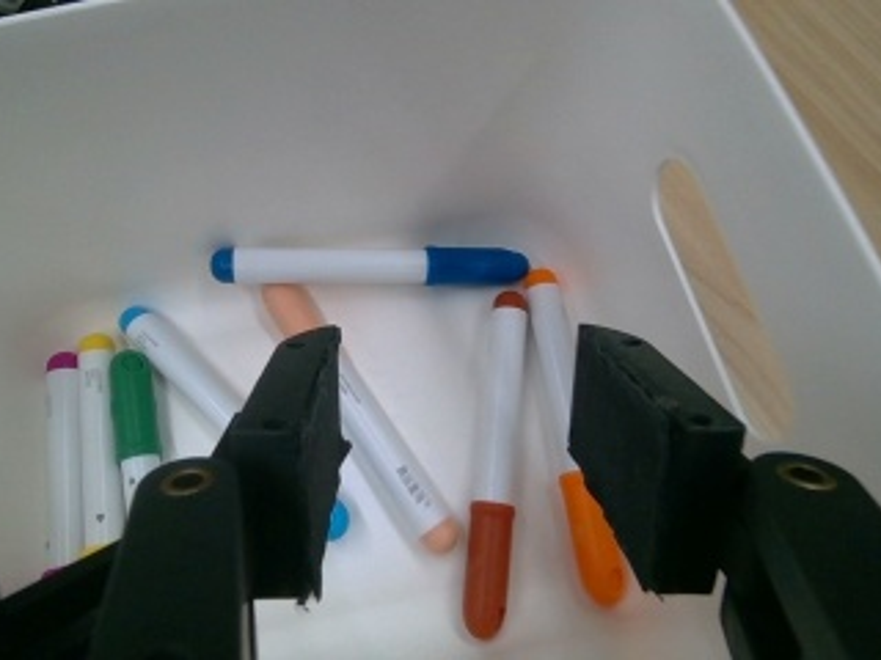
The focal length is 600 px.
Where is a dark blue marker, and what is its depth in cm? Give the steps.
Pixel: (367, 262)
Edge pixels: (210, 265), (529, 268)
Apparent size = √((529 − 210)² + (268 − 265)²) = 319 px
Real size ≈ 13.6 cm
Depth = focal length × real size ÷ apparent size = 600 × 13.6 ÷ 319 = 25.6 cm
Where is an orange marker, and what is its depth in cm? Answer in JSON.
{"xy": [590, 543], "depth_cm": 22.1}
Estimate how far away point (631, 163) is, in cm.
18.9
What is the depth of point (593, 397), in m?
0.09
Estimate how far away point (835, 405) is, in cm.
12.7
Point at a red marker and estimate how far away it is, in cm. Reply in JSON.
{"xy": [494, 455], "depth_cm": 23.8}
